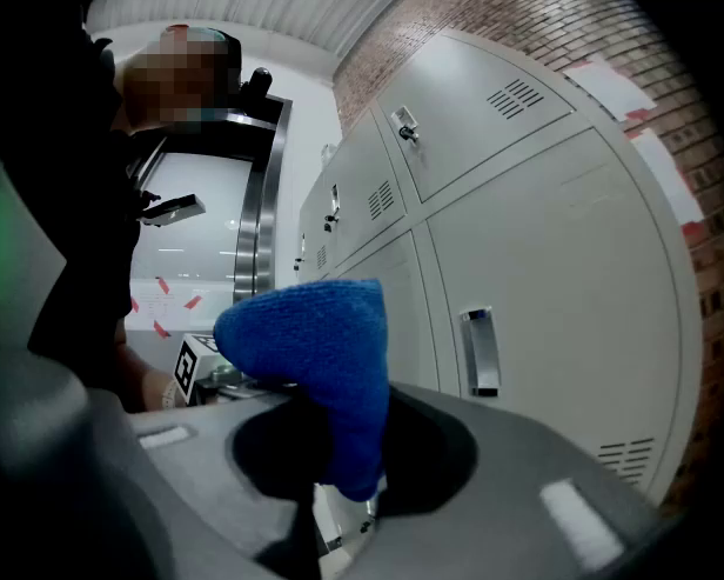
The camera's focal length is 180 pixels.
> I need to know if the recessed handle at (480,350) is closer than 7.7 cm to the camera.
No
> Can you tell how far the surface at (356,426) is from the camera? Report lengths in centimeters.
6.6 cm
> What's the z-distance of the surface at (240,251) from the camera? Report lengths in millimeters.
826 mm
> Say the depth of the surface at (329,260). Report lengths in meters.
0.519 m
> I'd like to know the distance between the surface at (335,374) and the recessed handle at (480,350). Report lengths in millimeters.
203 mm
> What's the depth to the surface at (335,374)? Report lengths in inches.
2.3 in
